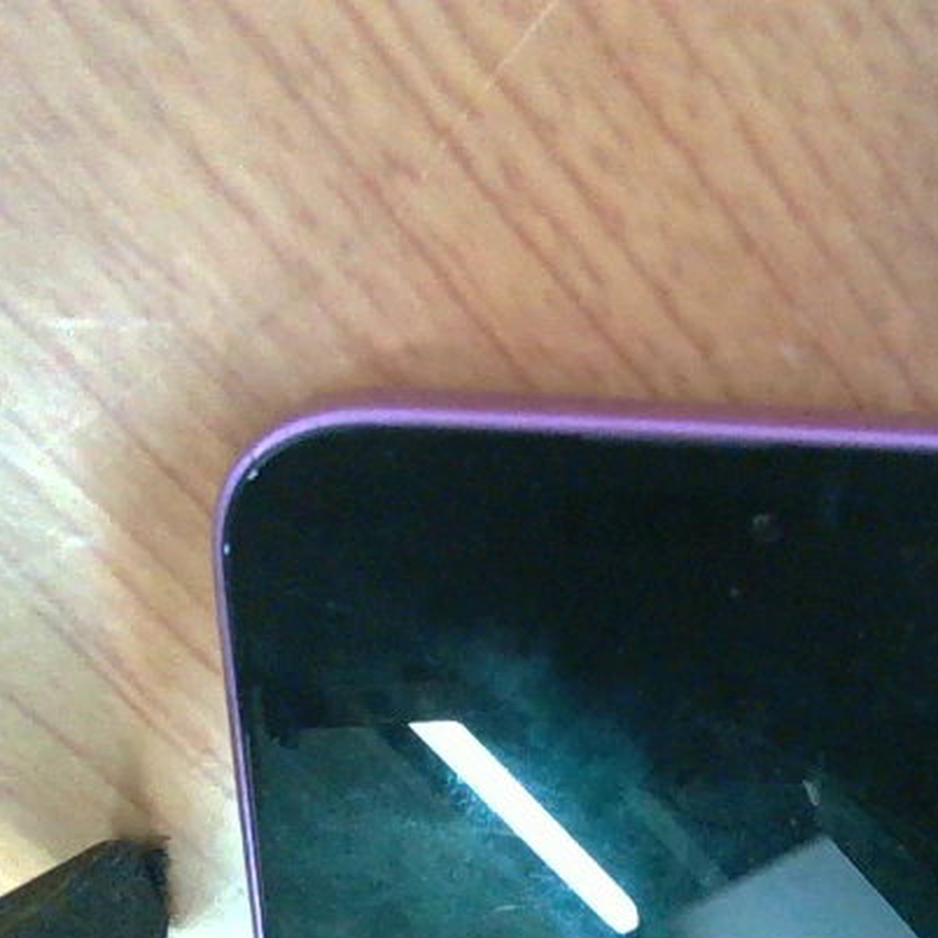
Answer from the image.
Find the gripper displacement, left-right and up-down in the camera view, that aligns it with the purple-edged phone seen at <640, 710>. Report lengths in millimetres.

Adjust 6 millimetres right and 26 millimetres up.

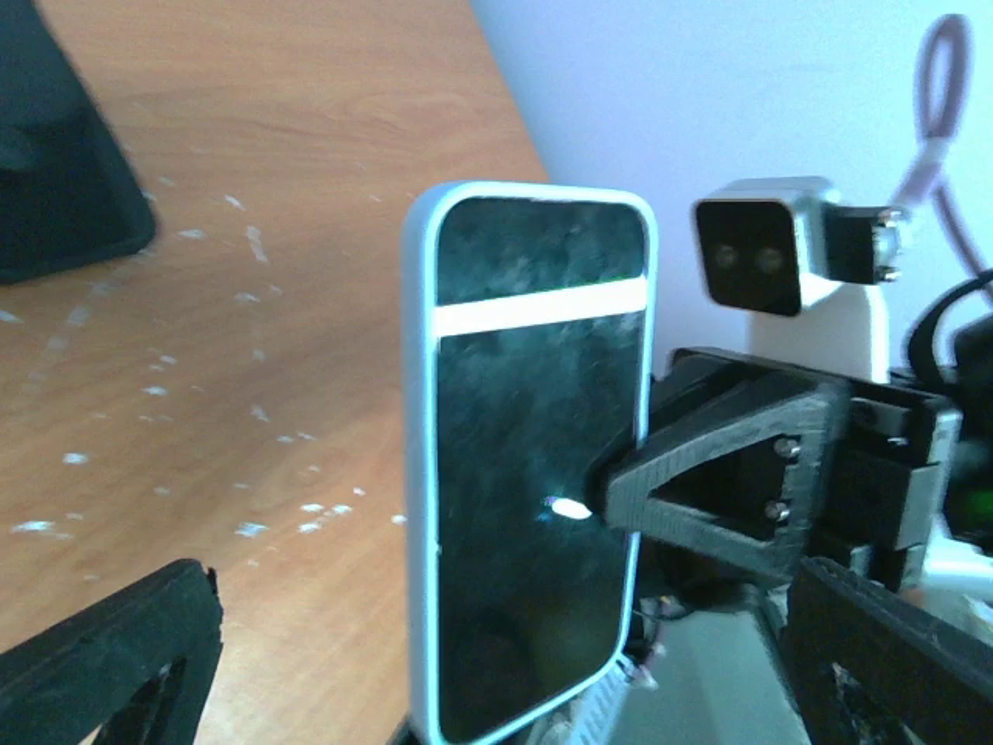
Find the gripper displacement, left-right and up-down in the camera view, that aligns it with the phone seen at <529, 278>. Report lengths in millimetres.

Adjust 7 millimetres right and 32 millimetres up.

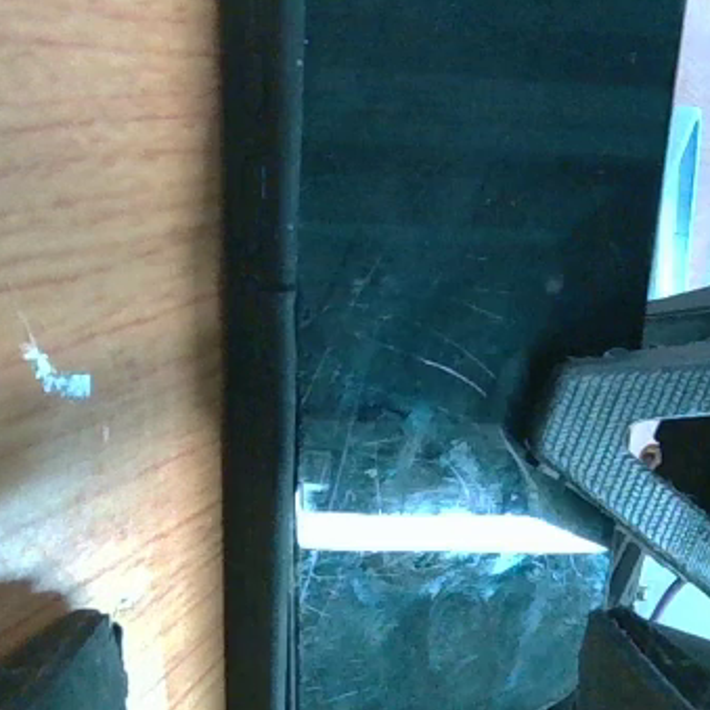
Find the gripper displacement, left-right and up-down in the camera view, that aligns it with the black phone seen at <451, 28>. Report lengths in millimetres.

Adjust 13 millimetres right and 66 millimetres up.

